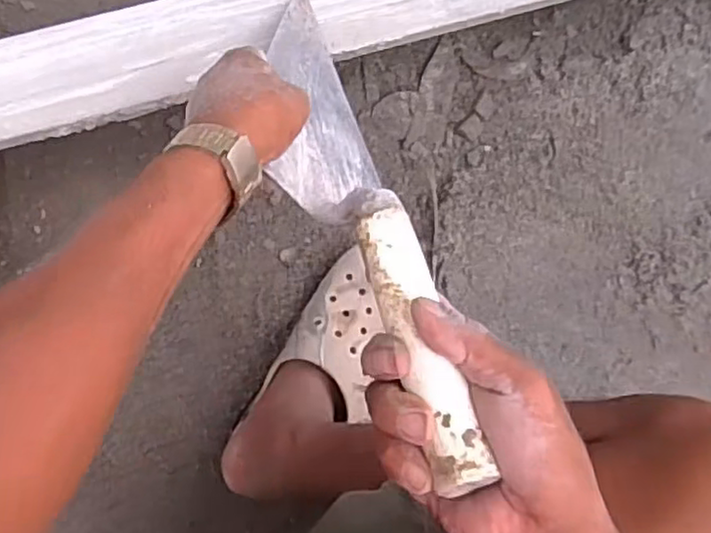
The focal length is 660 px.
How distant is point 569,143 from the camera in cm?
77.1

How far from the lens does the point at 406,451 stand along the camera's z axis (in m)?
0.331

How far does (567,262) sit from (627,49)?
0.253 metres

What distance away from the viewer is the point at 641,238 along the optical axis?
2.557ft

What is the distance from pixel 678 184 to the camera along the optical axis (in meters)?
0.789

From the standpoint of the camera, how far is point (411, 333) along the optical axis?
34.8cm

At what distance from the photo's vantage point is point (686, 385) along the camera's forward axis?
0.776 metres

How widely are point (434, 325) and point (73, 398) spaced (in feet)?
0.550

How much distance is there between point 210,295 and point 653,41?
57.8cm

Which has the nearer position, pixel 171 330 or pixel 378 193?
pixel 378 193

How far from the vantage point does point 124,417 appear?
0.706 meters

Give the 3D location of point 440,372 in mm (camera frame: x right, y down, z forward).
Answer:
(39, 49, 340)

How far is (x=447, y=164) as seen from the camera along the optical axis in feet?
2.448

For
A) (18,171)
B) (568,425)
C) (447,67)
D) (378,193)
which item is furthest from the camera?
(447,67)

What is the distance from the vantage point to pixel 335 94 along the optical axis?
0.494m

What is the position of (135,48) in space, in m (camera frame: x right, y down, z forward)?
(-0.170, -0.168, 0.475)

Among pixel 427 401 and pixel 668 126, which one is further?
pixel 668 126

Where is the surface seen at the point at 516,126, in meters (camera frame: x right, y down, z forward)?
(0.177, -0.160, 0.760)

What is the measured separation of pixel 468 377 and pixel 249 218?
42.2 centimetres

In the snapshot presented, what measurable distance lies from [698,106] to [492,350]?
1.993 ft

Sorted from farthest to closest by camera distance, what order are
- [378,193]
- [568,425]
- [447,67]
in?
[447,67]
[378,193]
[568,425]

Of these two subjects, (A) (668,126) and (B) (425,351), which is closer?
(B) (425,351)

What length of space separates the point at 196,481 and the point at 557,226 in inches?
18.82
